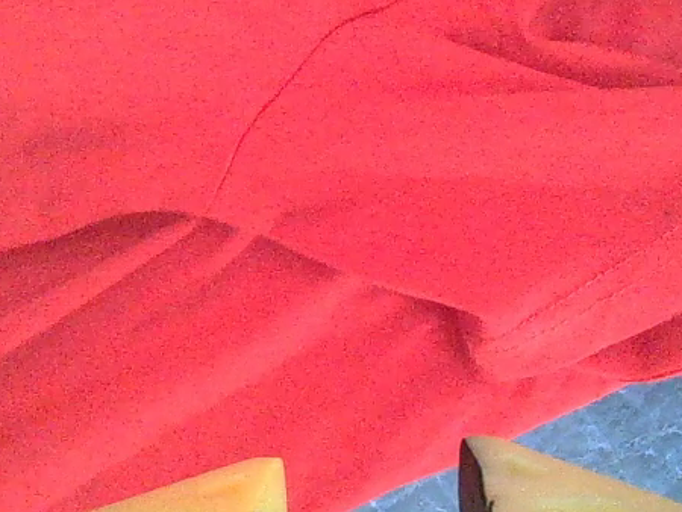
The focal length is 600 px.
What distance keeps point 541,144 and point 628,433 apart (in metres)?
0.110

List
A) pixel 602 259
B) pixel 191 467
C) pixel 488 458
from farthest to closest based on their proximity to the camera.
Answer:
pixel 191 467 > pixel 602 259 > pixel 488 458

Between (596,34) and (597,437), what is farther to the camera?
(597,437)

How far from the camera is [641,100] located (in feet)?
0.472

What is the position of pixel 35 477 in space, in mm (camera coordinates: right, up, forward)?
(-76, -56, 152)

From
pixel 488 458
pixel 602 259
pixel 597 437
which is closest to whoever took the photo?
pixel 488 458

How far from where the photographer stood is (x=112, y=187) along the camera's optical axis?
0.147m

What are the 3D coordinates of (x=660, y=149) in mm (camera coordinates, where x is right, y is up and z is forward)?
(78, 26, 142)

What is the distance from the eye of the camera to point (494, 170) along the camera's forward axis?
0.145 metres

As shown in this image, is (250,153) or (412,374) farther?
(412,374)

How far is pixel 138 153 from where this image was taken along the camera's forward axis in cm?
14.7

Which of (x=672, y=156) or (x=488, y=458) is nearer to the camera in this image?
(x=488, y=458)

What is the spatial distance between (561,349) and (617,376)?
0.028 m

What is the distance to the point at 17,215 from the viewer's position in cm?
14.4

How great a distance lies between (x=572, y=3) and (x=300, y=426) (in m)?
0.137

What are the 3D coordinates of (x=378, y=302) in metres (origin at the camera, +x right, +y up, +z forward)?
(0.011, -0.013, 0.168)

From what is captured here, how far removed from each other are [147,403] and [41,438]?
2.7 cm

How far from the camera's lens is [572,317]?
0.144 m

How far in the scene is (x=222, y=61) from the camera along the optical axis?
14.6cm

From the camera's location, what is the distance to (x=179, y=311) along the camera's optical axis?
157 millimetres

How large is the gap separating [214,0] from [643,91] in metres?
0.108

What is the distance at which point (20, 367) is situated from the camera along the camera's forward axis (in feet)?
0.498
